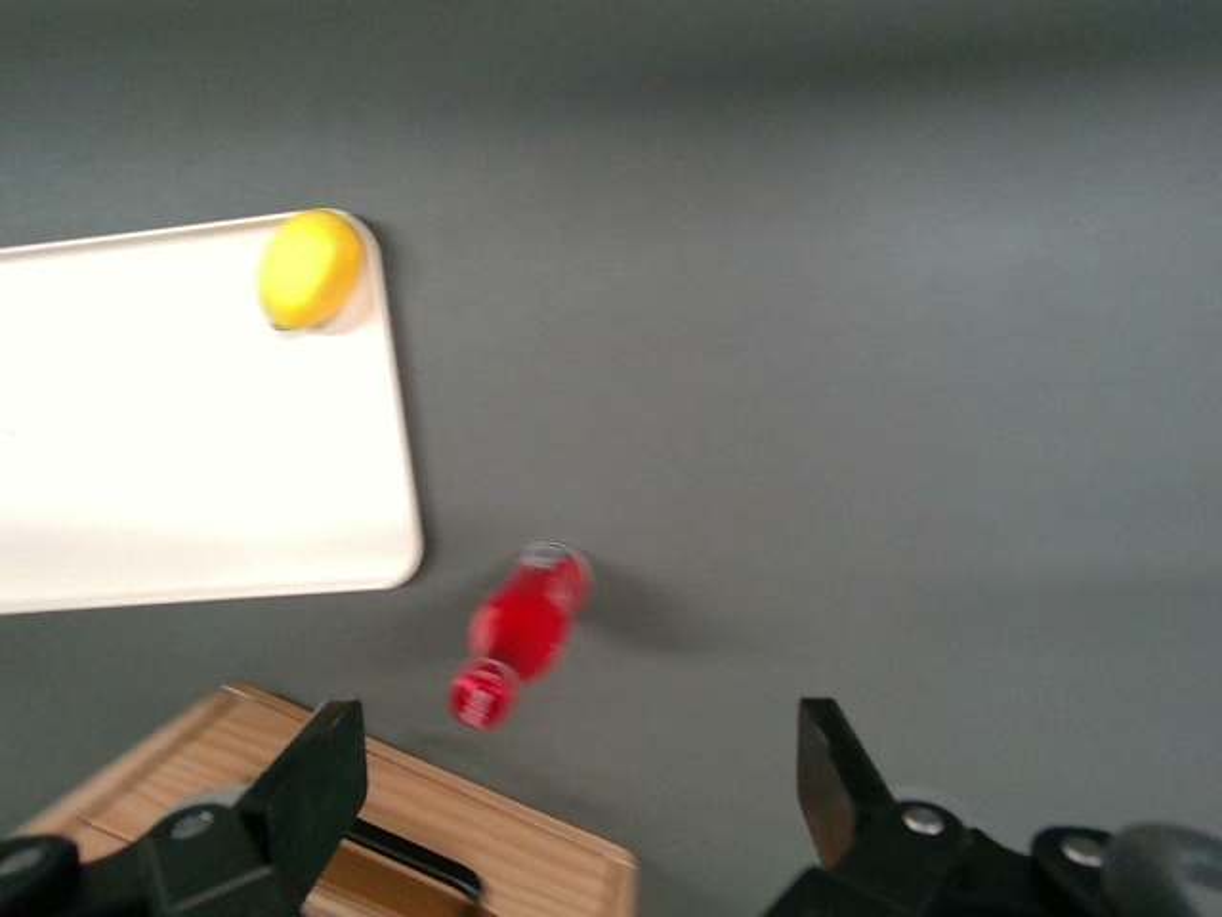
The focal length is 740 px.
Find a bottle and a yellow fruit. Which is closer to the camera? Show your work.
Bottle: pixel (520, 625), depth ≈ 40.7 cm
Yellow fruit: pixel (312, 258), depth ≈ 46.0 cm
Depths: 40.7 < 46.0
Closer to the camera: bottle
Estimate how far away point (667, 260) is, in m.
0.488
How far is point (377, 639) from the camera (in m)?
0.554
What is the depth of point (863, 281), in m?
0.480
